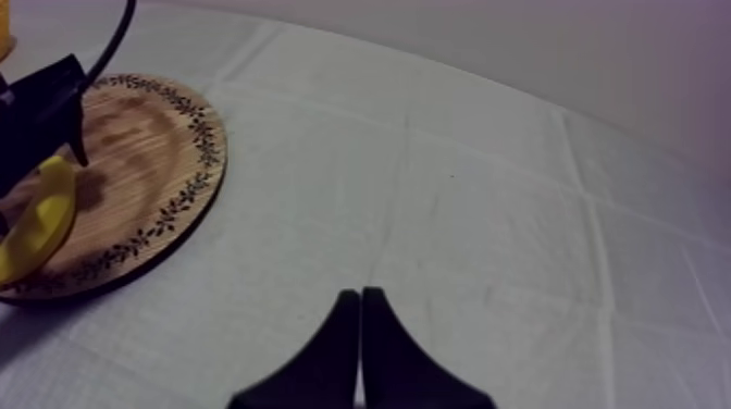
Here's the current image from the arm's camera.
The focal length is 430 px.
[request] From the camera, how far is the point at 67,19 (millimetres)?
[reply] The point at 67,19 lies at roughly 485mm from the camera.
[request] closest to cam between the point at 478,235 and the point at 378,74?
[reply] In this photo, of the point at 478,235 and the point at 378,74, the one closer to the camera is the point at 478,235.
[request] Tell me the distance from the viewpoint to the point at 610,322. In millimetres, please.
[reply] Relative to the camera, the point at 610,322 sits at a depth of 336mm.
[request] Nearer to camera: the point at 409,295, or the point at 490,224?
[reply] In the depth comparison of the point at 409,295 and the point at 490,224, the closer one is the point at 409,295.
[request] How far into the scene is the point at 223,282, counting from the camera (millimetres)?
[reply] The depth of the point at 223,282 is 285mm.
